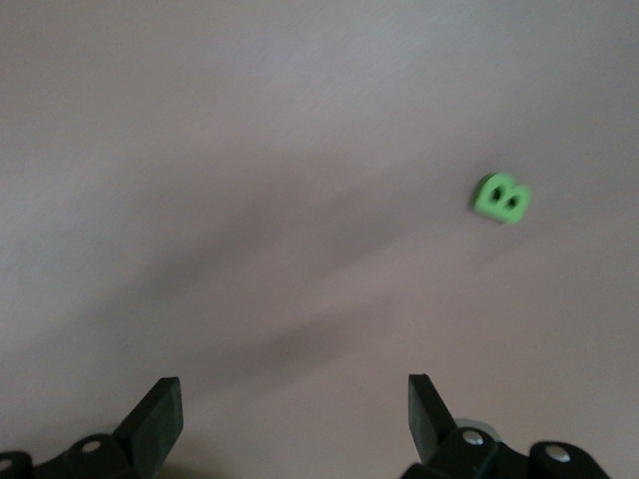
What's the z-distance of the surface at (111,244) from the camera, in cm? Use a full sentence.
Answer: The surface at (111,244) sits 22.8 centimeters from the camera.
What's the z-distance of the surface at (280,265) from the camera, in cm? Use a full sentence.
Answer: The surface at (280,265) sits 24.0 centimeters from the camera.
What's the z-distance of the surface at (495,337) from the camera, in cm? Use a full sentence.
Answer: The surface at (495,337) sits 26.8 centimeters from the camera.
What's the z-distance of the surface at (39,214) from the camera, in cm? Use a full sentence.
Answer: The surface at (39,214) sits 21.9 centimeters from the camera.
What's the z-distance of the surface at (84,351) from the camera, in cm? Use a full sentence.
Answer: The surface at (84,351) sits 24.5 centimeters from the camera.
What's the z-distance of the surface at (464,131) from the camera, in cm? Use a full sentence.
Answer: The surface at (464,131) sits 22.7 centimeters from the camera.
